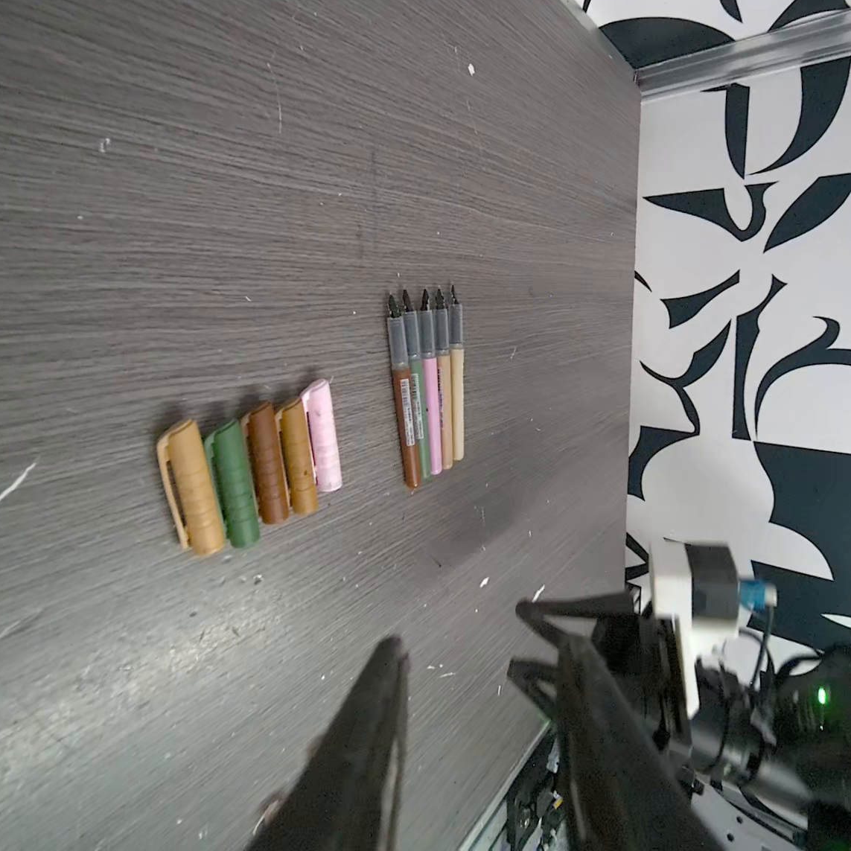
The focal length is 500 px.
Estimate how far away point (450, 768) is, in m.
0.42
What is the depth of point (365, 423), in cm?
31.4
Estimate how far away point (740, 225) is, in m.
0.69
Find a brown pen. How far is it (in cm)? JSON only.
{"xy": [394, 313], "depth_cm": 32.0}
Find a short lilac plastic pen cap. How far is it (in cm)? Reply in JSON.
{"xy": [315, 396], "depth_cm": 26.8}
